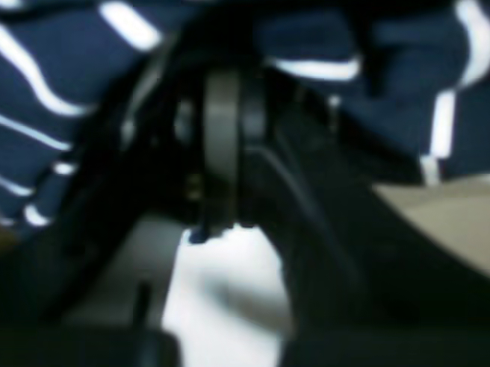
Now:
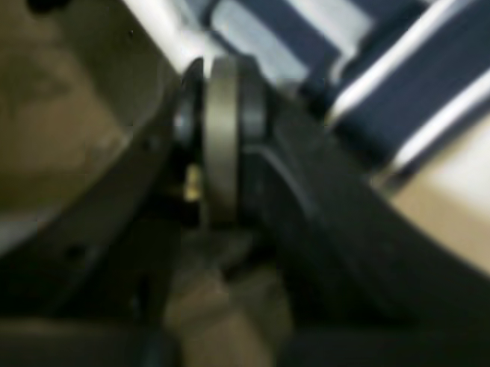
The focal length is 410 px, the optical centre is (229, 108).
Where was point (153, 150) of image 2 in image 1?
on the gripper
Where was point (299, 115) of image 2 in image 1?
on the gripper
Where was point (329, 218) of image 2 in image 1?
on the gripper
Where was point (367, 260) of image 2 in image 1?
on the gripper
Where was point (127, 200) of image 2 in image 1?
on the gripper
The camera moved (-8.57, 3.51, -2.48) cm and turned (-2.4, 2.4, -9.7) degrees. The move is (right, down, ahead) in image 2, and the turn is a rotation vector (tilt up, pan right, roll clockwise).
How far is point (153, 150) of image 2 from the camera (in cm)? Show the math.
Same point in image 1: it moves with the camera, so can't triangulate
Depth: about 8.3 cm
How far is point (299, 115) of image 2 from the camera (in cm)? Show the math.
Same point in image 1: it moves with the camera, so can't triangulate
Depth: about 9.4 cm
